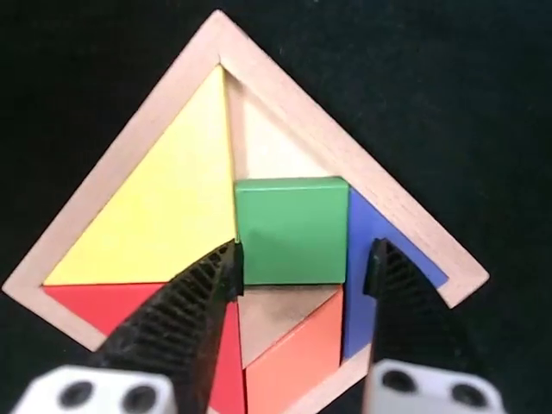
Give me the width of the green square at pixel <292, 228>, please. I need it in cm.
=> 3.7 centimetres
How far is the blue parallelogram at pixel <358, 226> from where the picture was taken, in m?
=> 0.133 metres
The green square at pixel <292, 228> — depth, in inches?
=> 5.1 inches
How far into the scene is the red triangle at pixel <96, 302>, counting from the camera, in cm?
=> 14.1 centimetres
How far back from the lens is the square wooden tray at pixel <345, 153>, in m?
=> 0.124 metres
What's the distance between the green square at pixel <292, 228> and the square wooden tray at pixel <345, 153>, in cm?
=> 3.0 centimetres
